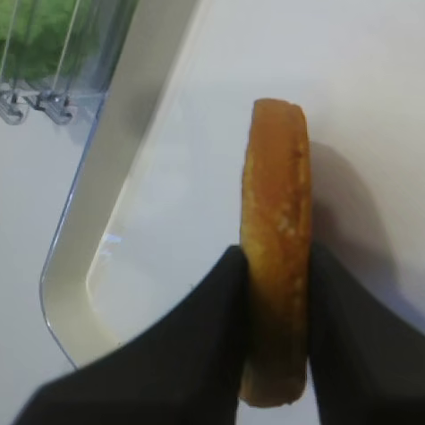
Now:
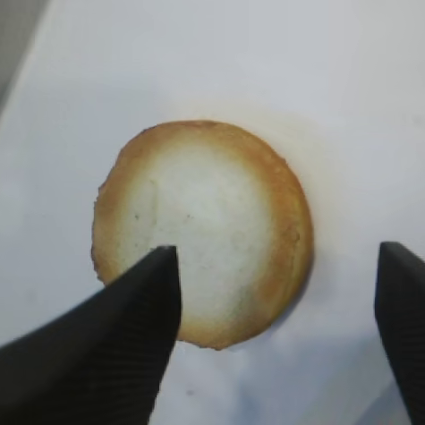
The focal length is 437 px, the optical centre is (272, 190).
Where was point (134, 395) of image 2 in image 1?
on the gripper
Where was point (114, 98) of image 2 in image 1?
[260, 83]
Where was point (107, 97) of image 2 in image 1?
[253, 82]
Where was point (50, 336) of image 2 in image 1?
on the gripper
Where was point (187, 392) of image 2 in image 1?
hidden
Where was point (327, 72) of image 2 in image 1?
out of view
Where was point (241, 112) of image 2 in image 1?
[400, 88]
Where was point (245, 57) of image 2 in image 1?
[408, 22]
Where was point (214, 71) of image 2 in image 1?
[369, 42]
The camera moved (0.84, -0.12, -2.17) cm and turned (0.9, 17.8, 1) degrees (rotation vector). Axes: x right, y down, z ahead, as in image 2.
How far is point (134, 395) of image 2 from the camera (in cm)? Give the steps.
In image 1: it moves with the camera, so can't triangulate
Depth by eye ≈ 8.8 cm
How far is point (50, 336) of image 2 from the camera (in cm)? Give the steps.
In image 1: it moves with the camera, so can't triangulate
Depth by eye ≈ 7.2 cm
